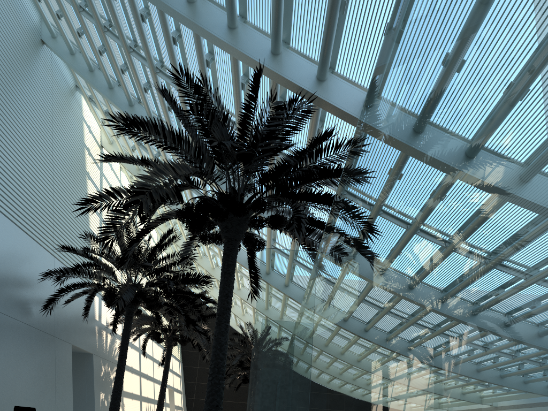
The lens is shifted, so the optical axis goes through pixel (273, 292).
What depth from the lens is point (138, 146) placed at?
1826 cm

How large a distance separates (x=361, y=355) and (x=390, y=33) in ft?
4.05

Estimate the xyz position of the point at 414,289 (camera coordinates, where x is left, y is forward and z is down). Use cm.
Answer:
(-36, 120, -1)

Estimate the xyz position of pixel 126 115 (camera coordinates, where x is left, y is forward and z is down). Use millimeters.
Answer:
(2367, 7492, -2833)

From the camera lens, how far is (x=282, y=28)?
26.8 feet

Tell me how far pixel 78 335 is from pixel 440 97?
16.1 m

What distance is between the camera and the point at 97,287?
472 inches

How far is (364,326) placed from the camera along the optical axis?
1.81m

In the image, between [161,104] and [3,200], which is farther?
[161,104]

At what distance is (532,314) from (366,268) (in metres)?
1.22

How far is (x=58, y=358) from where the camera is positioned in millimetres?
13699

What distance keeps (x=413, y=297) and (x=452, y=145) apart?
38 cm

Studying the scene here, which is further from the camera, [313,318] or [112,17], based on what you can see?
[112,17]

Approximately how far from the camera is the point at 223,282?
7599 millimetres

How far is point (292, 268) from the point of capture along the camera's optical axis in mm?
4124

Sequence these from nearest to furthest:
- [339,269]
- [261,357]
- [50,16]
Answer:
[339,269]
[261,357]
[50,16]

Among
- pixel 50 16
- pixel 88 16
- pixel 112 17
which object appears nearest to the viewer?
pixel 112 17

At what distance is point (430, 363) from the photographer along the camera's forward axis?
1.04 m

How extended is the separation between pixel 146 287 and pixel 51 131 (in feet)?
22.2

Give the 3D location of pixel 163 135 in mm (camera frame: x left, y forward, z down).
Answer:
(1610, 6798, -2290)

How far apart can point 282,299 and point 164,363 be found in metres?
15.6

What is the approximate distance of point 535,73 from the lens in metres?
0.69

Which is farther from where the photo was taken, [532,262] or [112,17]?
[112,17]
